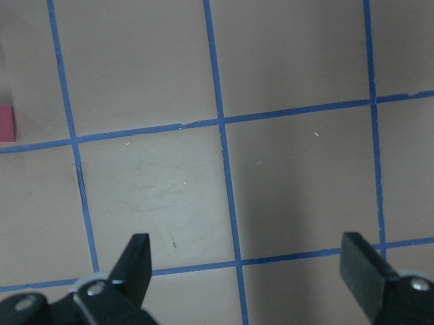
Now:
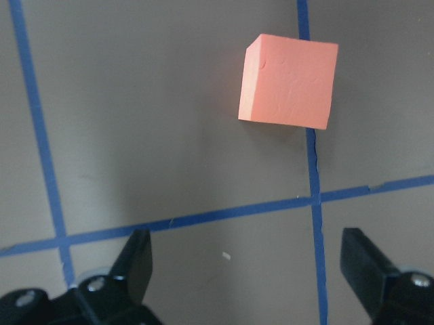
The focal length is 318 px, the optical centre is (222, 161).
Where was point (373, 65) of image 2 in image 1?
[410, 14]
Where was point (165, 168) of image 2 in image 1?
[279, 78]
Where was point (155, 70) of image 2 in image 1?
[277, 19]
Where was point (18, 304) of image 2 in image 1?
on the gripper
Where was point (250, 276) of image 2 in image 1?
[330, 151]
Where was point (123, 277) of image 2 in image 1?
on the gripper
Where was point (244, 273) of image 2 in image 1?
[326, 148]
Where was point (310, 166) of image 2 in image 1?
[370, 79]
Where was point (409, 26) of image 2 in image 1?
out of view
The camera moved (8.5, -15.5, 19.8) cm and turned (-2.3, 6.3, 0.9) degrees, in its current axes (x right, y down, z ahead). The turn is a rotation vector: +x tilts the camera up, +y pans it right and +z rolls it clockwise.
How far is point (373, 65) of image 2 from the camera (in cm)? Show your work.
Same point in image 1: (410, 14)
Lens distortion: small
With the camera's turn undone = (410, 14) rotated by (2.3, -6.3, -0.9) degrees = (366, 4)
Disparity in y = 4 - 65 = -61 px
Pixels from centre = 4 - 161 = -157 px
Depth = (focal length * move down - pixels from centre * move ahead) / disparity = (318 * (-15.5) - (-157) * 19.8) / (-61) = (-4929 - (-3108.6)) / (-61) = -1820.4 / (-61) = 29.8 cm
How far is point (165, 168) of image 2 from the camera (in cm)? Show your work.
Same point in image 1: (279, 78)
Lens distortion: small
With the camera's turn undone = (279, 78) rotated by (2.3, -6.3, -0.9) degrees = (243, 65)
Disparity in y = 65 - 168 = -103 px
Pixels from centre = 65 - 161 = -96 px
Depth = (focal length * move down - pixels from centre * move ahead) / disparity = (318 * (-15.5) - (-96) * 19.8) / (-103) = (-4929 - (-1900.8)) / (-103) = -3028.2 / (-103) = 29.4 cm
